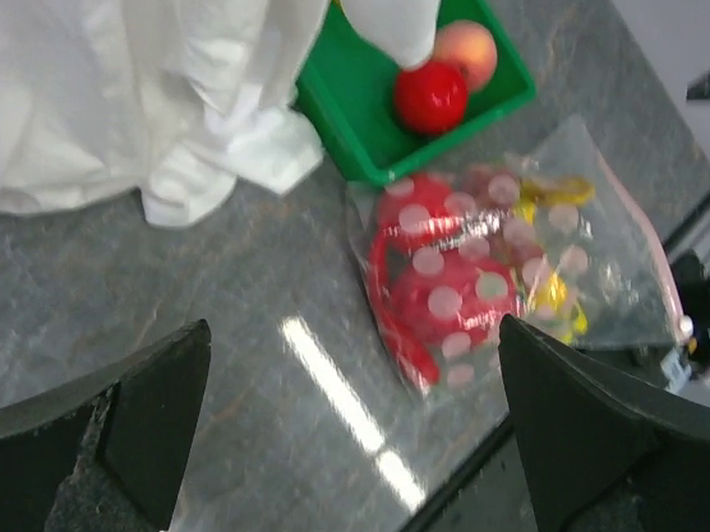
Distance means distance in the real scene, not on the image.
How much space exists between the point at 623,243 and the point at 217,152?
15.37 inches

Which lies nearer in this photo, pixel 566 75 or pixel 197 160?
pixel 197 160

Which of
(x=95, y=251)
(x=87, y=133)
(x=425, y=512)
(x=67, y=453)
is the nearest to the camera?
(x=67, y=453)

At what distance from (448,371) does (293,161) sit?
0.234m

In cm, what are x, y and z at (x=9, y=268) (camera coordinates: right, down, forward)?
(-25.7, 0.2, 37.0)

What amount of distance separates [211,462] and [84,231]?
0.687 ft

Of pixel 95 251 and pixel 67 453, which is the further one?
pixel 95 251

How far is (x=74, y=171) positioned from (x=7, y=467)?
0.975 feet

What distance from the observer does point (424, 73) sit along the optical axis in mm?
474

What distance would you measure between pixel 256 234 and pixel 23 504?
1.280ft

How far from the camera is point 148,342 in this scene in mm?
398

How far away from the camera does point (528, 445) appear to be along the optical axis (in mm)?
123

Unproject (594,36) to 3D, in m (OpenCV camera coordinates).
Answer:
(0.339, -0.326, 0.700)

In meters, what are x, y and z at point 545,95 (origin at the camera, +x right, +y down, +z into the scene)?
(0.244, -0.219, 0.636)

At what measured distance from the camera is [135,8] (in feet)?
0.712

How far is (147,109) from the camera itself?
0.993 ft

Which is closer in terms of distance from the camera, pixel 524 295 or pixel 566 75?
pixel 524 295

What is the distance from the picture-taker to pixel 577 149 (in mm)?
499

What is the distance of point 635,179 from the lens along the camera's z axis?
0.673 m

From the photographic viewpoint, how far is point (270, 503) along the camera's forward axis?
0.409 meters

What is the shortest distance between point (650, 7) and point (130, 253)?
782 millimetres

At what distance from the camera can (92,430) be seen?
8.4 centimetres

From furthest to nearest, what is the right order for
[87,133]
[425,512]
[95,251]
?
[425,512] > [95,251] > [87,133]
